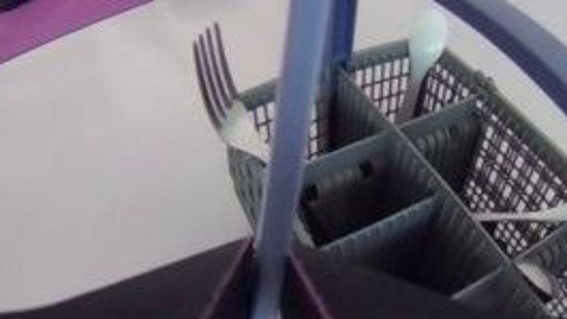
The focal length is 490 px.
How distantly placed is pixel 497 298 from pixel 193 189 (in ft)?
0.839

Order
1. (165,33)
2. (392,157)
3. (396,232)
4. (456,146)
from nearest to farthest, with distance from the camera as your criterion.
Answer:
(396,232)
(392,157)
(456,146)
(165,33)

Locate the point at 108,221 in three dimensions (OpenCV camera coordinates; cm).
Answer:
(-14.0, 5.1, 37.1)

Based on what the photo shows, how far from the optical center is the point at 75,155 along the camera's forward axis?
0.423 metres

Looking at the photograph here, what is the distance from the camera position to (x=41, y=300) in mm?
323

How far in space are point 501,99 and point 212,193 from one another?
0.229m

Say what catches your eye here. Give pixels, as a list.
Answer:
- fork (223, 82)

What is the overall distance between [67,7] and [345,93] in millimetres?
508

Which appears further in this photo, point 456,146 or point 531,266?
point 456,146

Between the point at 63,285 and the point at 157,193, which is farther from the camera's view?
the point at 157,193

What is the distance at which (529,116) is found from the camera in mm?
423

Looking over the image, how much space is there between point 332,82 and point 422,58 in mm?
62

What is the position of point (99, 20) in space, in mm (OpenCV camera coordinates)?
(-241, -180, 587)

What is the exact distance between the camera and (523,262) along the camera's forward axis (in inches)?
7.98

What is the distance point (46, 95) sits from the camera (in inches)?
19.23

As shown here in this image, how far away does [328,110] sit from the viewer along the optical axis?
0.310 m

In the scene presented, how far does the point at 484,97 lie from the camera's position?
0.278 metres

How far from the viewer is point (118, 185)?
39.6cm
